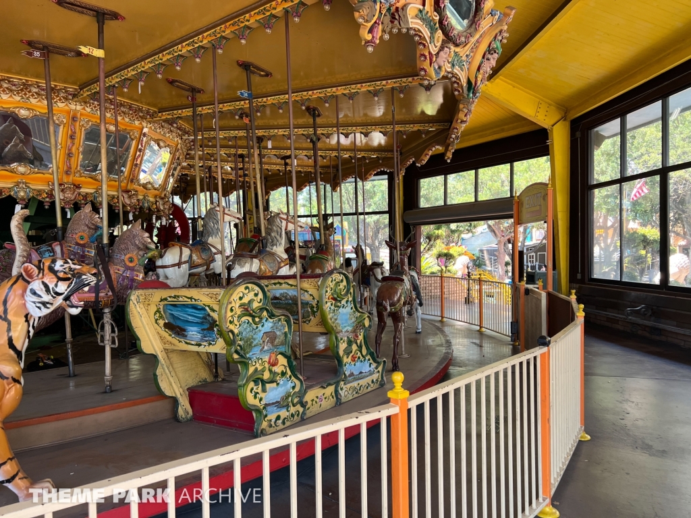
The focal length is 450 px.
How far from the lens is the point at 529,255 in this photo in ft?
43.8

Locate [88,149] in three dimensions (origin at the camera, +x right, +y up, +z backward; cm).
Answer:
(-322, 137, -566)

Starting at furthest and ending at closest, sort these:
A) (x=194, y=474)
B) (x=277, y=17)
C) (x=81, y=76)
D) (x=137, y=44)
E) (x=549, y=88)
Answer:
(x=549, y=88)
(x=81, y=76)
(x=137, y=44)
(x=277, y=17)
(x=194, y=474)

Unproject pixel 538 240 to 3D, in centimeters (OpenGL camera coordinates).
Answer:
(563, 54, -1321)

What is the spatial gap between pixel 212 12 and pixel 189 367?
2.86m

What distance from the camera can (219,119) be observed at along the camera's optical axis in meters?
7.13

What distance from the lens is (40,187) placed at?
5441 mm

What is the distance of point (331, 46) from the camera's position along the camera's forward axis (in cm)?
432

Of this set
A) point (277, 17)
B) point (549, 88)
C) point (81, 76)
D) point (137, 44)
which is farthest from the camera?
point (549, 88)

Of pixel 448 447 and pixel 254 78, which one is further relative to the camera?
pixel 254 78

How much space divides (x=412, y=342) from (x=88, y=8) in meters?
5.56

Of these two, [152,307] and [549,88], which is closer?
[152,307]

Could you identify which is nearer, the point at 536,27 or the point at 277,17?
the point at 277,17

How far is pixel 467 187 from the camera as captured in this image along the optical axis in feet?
41.0

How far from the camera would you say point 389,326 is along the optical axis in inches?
335

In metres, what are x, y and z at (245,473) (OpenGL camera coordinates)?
(-0.64, -1.37, -2.89)

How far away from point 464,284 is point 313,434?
9187mm

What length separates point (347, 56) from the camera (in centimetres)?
450

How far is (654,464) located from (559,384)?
48.8 inches

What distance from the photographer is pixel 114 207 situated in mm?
6746

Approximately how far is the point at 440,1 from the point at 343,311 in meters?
2.56

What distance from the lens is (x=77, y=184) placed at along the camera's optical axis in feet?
19.3

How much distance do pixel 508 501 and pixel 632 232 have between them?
7.52m
